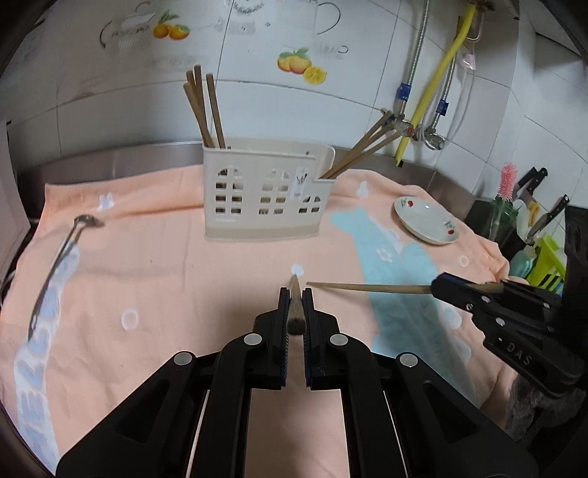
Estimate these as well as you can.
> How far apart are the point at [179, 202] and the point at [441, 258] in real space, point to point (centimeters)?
52.6
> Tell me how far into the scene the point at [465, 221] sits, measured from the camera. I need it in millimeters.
521
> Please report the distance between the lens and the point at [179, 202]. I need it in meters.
0.354
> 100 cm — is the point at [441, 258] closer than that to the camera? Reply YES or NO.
YES
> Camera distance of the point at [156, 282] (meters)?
0.244
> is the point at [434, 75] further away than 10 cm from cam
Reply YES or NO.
YES
